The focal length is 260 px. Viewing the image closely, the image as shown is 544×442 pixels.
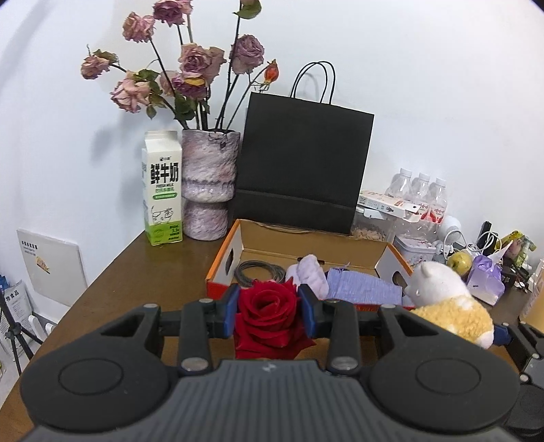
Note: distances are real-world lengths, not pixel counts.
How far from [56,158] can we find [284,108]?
0.735m

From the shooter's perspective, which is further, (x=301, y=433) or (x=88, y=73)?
(x=88, y=73)

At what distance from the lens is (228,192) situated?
52.9cm

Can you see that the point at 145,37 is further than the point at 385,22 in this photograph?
No

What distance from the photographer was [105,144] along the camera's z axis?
588 mm

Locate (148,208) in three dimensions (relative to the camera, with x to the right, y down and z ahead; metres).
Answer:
(-0.247, -0.026, 0.469)

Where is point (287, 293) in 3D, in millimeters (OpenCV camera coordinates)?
(9, 39, 133)

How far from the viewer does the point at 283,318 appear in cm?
12.3

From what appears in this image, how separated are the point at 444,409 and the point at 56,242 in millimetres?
1057

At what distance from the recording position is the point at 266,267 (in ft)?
1.579

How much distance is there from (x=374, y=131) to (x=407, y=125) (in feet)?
0.332

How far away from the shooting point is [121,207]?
65.4cm

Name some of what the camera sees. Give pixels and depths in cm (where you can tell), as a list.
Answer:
- pale purple cloth [361,290]: 36.8 cm
- black paper bag [302,167]: 50.2 cm
- coiled cable [260,271]
- milk carton [162,191]: 47.4 cm
- open orange cardboard box [237,238]
- wooden table [142,269]: 41.7 cm

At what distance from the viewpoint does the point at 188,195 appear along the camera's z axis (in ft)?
1.665

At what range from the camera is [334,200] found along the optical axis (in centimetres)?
52.1

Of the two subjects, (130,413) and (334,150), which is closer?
(130,413)

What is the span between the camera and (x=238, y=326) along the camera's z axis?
0.412 feet

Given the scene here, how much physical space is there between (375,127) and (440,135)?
0.676 ft
